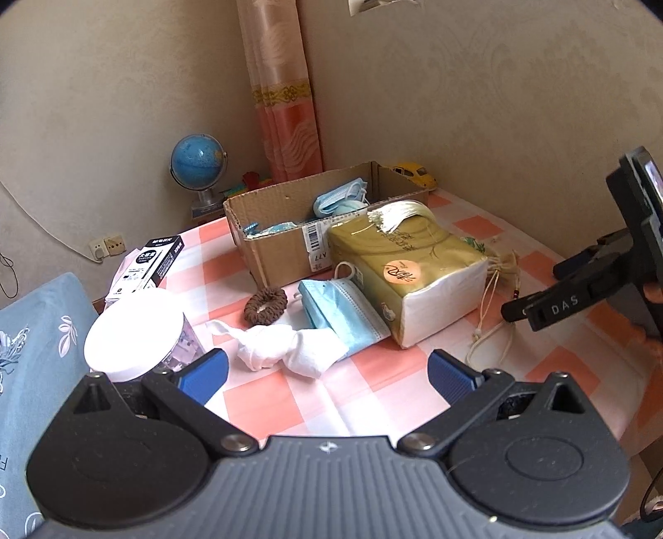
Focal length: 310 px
Relative to the camera, is the spot at pixel (304, 129) farther off than the spot at pixel (227, 185)? True or false?

false

So how far away from us is the spot at pixel (535, 317) in this picture, in millimetres?

Measured from the camera, the spot at pixel (535, 317) is 184 mm away.

between the spot at pixel (289, 130) and the spot at pixel (514, 47) which is further from camera

Of the spot at pixel (289, 130) and the spot at pixel (514, 47), the one sitting further away is the spot at pixel (289, 130).

Work out how far the spot at pixel (221, 143) is from the camera's viewpoint. (Unit: millimetres)

In this image, the depth of the spot at pixel (221, 143) is roughly 1135 mm.

